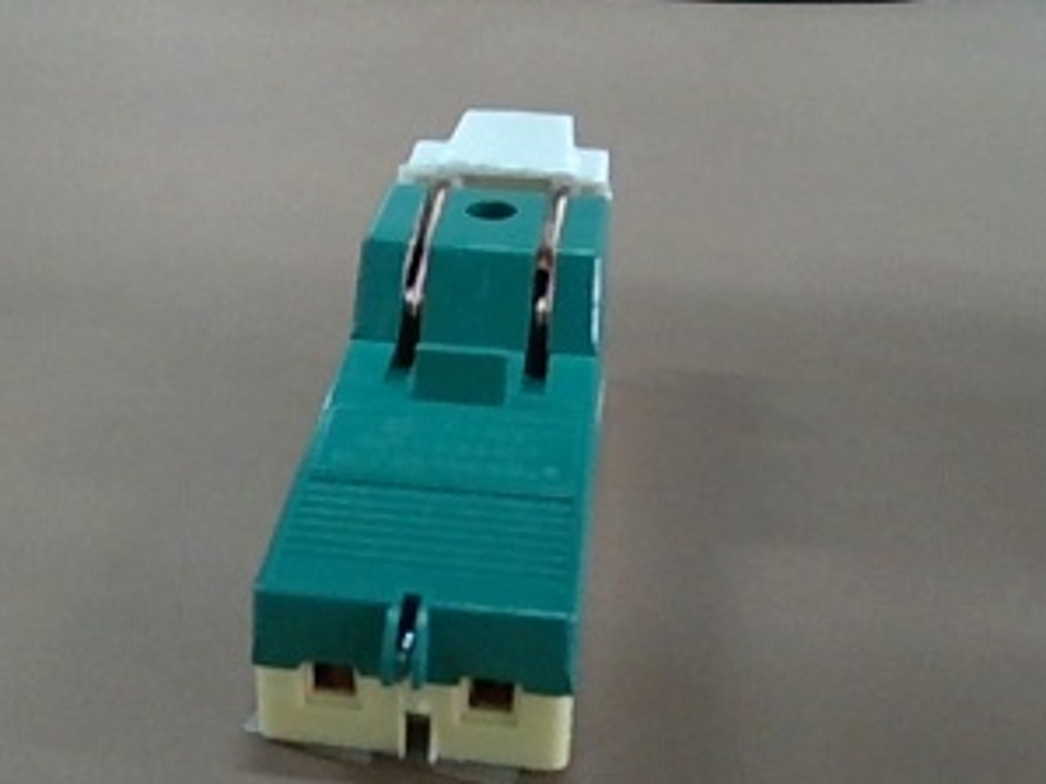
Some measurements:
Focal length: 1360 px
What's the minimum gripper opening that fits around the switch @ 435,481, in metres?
0.04
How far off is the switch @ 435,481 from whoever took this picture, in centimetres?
20
